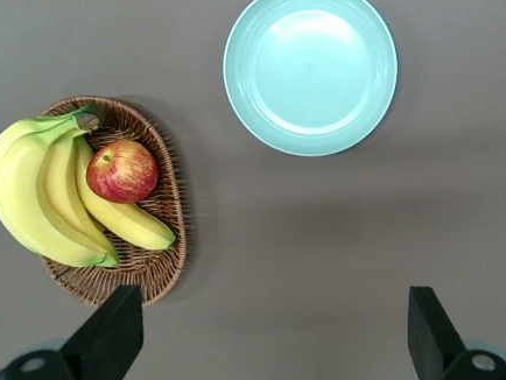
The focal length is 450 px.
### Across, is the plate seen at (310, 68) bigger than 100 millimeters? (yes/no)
Yes

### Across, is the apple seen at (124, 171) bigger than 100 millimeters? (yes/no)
No

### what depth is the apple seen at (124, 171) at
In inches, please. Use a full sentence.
Relative to the camera, the apple seen at (124, 171) sits at a depth of 19.9 inches.

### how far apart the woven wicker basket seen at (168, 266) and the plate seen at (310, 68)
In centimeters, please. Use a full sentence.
The vector from the woven wicker basket seen at (168, 266) to the plate seen at (310, 68) has a length of 30.8 centimeters.

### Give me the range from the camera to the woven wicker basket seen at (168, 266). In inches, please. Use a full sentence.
The woven wicker basket seen at (168, 266) lies at roughly 22.5 inches from the camera.

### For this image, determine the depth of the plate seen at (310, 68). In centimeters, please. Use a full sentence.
Looking through the camera, the plate seen at (310, 68) is about 52.9 centimeters away.

